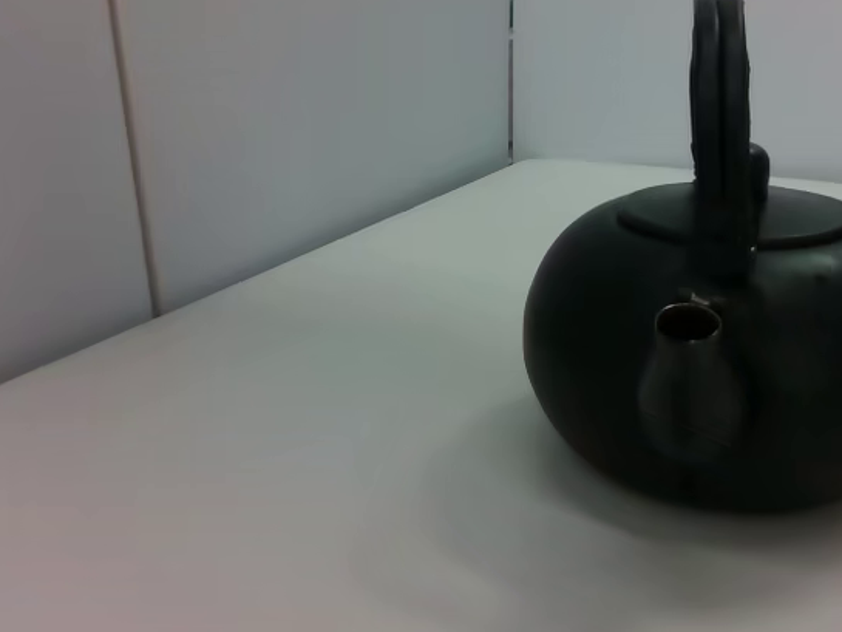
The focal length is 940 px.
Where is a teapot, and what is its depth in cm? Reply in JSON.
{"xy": [748, 380], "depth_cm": 25.2}
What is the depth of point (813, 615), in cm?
25.3
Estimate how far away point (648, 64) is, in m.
0.72
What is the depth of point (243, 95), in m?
0.51
